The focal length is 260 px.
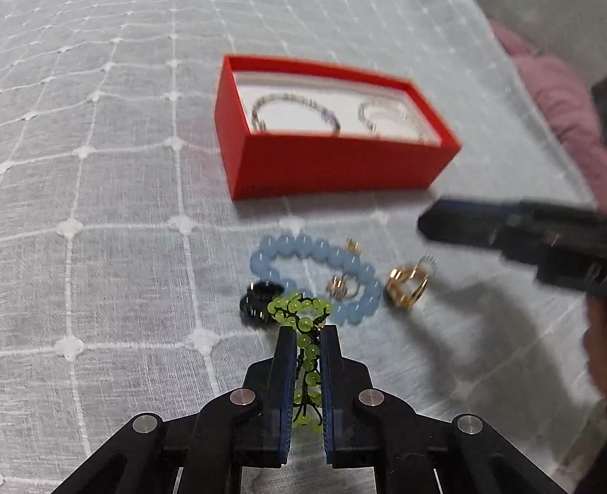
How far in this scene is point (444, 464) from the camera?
0.060 m

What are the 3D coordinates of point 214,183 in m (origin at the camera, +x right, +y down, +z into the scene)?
(-0.060, -0.042, 0.202)

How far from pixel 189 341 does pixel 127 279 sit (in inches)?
1.91

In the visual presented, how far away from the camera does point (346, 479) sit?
127 mm

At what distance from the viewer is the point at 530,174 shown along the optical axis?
0.379 meters

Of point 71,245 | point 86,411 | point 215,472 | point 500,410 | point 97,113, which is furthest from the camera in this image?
point 97,113

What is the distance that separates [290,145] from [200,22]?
1.090 ft

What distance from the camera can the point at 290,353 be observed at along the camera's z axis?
0.102 meters

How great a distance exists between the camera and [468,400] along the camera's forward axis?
0.168 m

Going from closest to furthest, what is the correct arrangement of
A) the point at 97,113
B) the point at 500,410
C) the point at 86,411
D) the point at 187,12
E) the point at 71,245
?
the point at 86,411 < the point at 71,245 < the point at 500,410 < the point at 97,113 < the point at 187,12

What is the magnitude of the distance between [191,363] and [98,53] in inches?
13.61

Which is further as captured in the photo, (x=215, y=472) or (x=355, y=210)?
(x=355, y=210)

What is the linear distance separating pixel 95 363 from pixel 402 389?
0.168 metres

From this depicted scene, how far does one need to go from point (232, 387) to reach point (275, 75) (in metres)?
0.215

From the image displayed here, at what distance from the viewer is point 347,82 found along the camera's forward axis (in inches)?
9.58

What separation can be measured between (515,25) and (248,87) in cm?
121.0

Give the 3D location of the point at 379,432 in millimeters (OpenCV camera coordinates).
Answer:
(19, 47, 67)

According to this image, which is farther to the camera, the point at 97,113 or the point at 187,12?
the point at 187,12

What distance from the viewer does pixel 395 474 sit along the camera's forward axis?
5.1 centimetres

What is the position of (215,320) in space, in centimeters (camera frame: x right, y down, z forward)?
(-4.6, 3.8, 15.6)

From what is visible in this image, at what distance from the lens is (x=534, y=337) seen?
0.216 metres

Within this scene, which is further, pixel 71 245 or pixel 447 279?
pixel 447 279

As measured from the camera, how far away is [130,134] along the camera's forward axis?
0.201 metres
